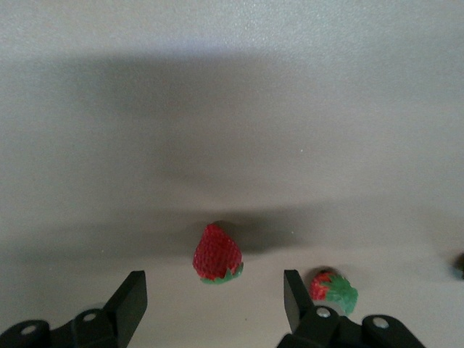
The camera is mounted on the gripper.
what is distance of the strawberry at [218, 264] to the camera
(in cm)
17.0 cm
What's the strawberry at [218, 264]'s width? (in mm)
30 mm
